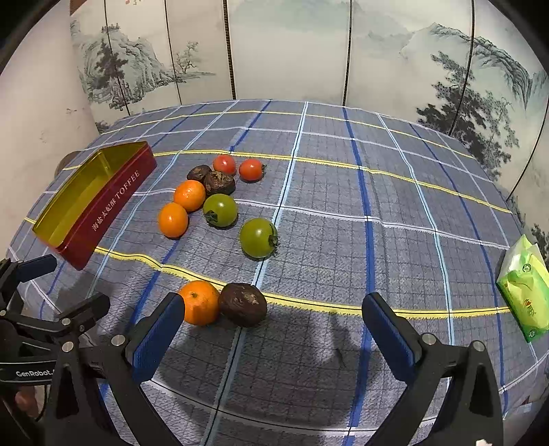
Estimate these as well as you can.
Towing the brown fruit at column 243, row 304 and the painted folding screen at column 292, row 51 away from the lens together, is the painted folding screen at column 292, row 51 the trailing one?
no
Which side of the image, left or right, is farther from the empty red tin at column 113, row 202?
right
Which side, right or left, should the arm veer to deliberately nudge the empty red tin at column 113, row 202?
left
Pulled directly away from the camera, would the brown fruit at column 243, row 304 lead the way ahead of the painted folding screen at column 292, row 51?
no
